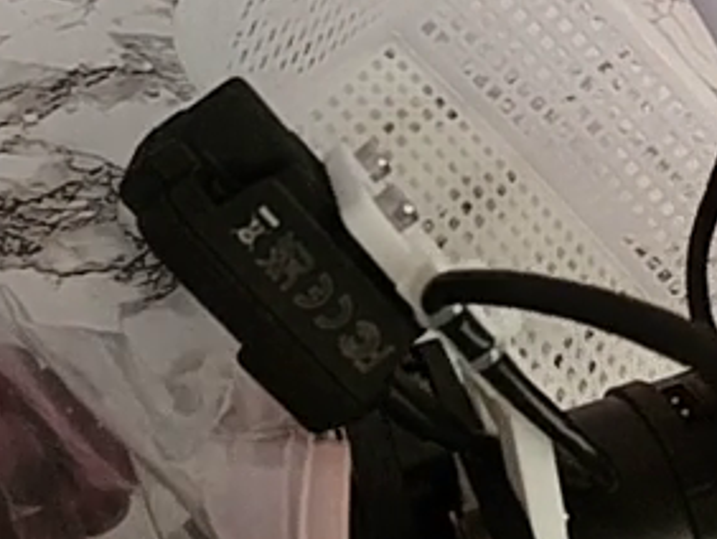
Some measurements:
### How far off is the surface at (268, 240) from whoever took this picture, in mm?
121 millimetres

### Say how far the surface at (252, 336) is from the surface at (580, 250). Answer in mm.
381 millimetres

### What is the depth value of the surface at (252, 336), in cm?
12.8 centimetres

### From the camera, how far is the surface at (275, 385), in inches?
5.2 inches

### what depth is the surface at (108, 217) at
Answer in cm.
33.0 centimetres

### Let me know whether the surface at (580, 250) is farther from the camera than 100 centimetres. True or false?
false

